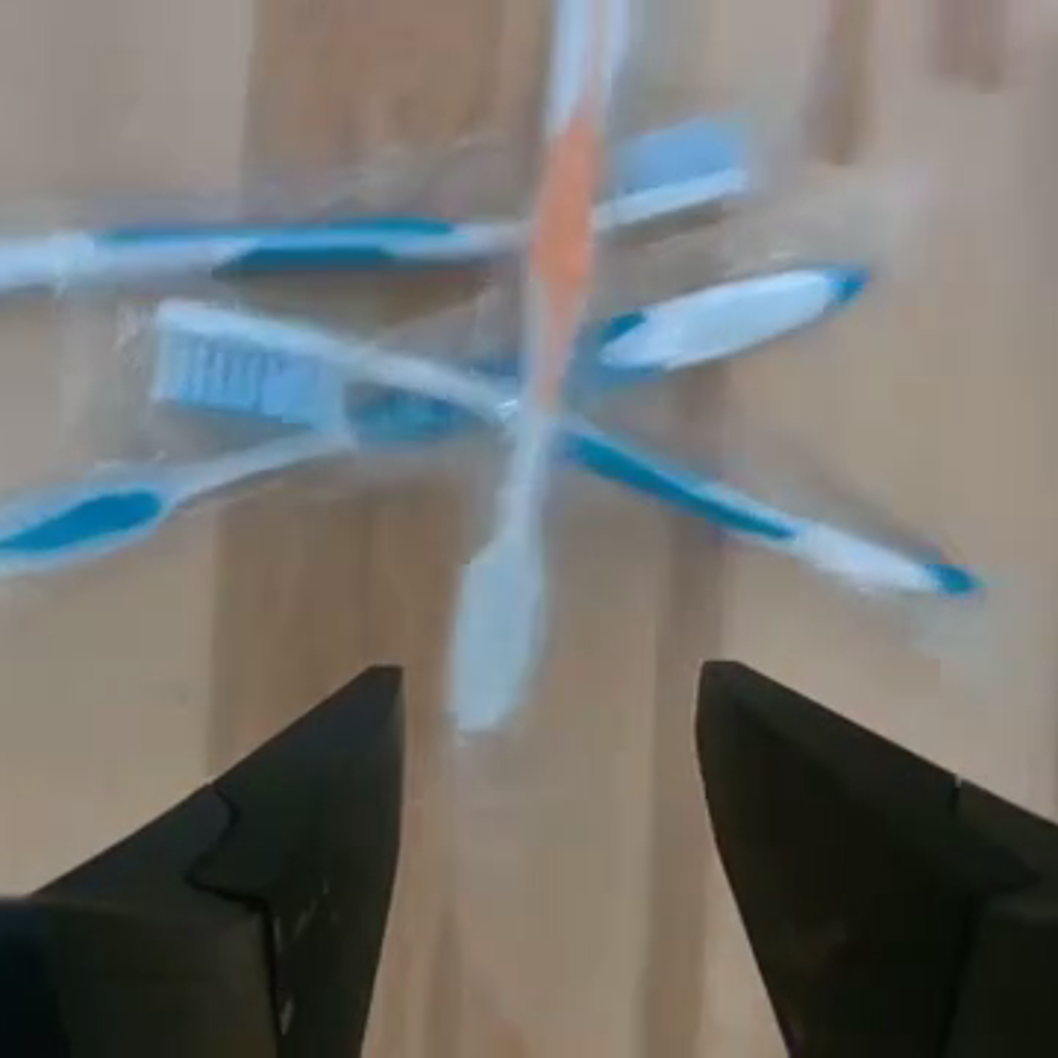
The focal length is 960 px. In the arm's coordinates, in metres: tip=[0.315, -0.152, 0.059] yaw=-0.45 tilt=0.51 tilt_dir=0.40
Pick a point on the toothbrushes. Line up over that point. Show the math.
Toothbrushes: pixel (424, 377)
Spot straight below the gripper: (400, 650)
Gap right in the image ≈ 0.002 m
Gap up in the image ≈ 0.049 m
Image right, in the arm's axes = (cos(yaw), sin(yaw)) = (cos(-0.45), sin(-0.45)) = (0.900, -0.435)
Image up, in the arm's axes = (-sin(yaw), cos(yaw)) = (0.435, 0.900)
Move = gap right · image right + gap up · image up = 0.002 · (0.900, -0.435) + 0.049 · (0.435, 0.900) = (0.023, 0.043) m
Target = tip + move = (0.315, -0.152) + (0.023, 0.043) = (0.338, -0.109) m
Length of the move = √(0.023² + 0.043²) = 0.049 m
Already lined up (within 0.02 m)? 0.049 ≥ 0.02, so no
